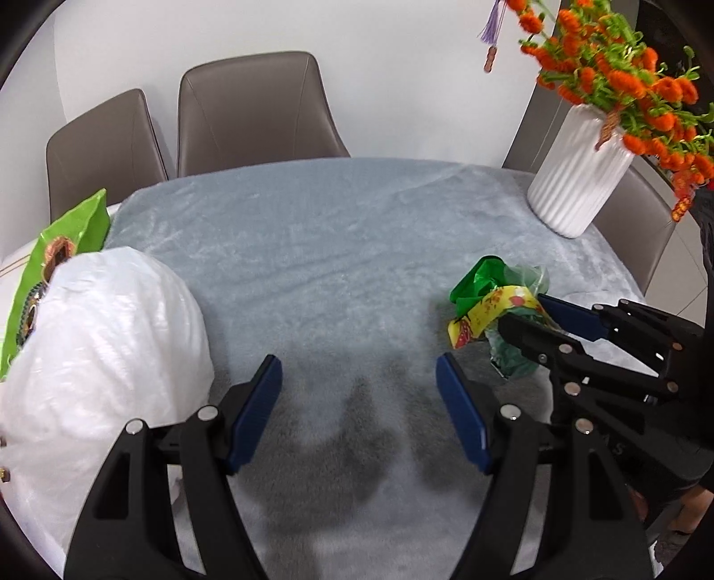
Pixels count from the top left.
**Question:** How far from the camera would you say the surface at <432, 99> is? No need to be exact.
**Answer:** 76 cm

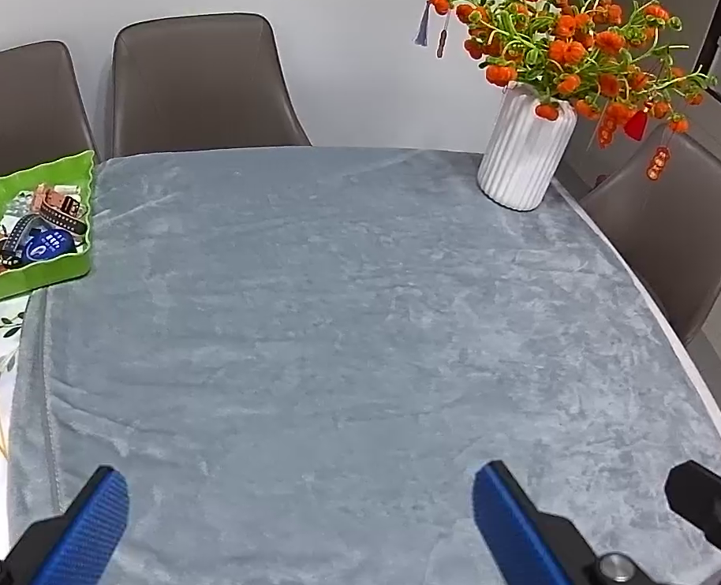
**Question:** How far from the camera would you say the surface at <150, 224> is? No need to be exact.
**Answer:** 59 cm

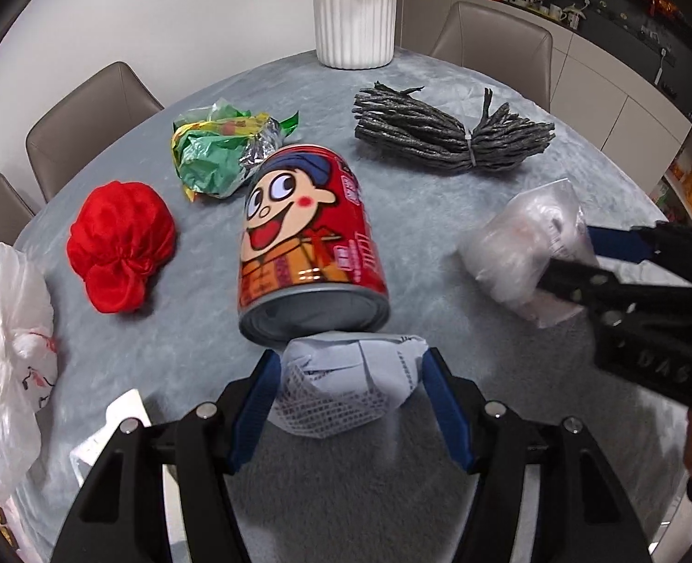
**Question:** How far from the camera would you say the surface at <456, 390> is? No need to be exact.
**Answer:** 8 cm

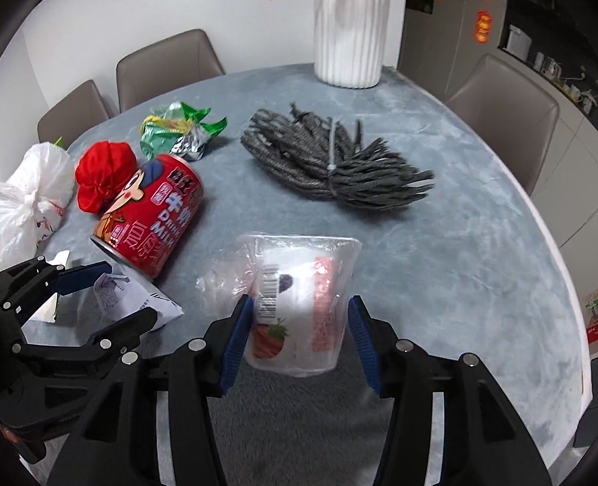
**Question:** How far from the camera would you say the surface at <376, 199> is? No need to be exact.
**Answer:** 16 cm

